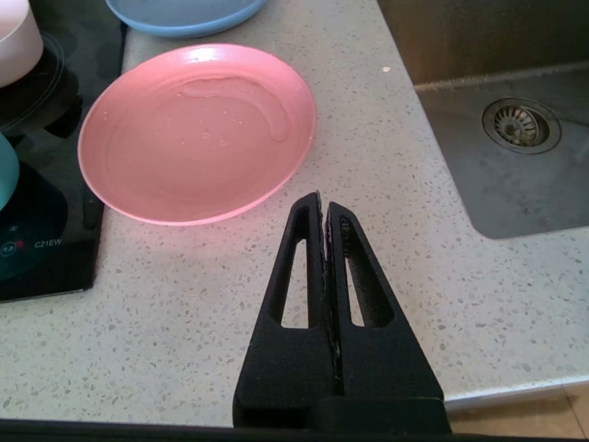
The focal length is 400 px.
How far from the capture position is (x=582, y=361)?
0.250 m

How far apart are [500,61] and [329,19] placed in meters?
0.384

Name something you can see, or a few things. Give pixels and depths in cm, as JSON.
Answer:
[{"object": "black cooktop", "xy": [41, 252], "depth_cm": 30.6}]

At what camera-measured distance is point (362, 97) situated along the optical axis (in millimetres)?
369

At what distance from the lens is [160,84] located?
0.394 metres

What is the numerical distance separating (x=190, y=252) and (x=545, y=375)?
0.250 meters

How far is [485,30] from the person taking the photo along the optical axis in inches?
24.74

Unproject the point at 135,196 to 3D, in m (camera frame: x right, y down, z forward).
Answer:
(-0.129, -0.020, 0.317)

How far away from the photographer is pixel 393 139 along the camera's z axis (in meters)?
0.342

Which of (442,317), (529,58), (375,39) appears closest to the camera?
(442,317)

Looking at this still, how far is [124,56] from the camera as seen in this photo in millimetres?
431

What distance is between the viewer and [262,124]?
361 mm

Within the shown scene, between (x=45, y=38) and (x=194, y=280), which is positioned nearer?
(x=194, y=280)

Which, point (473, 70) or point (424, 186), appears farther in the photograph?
point (473, 70)

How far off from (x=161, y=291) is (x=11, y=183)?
165 millimetres

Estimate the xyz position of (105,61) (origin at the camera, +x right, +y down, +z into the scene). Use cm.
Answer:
(-20.6, -17.5, 42.7)

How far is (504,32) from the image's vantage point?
0.629m

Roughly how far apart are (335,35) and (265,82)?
100 millimetres
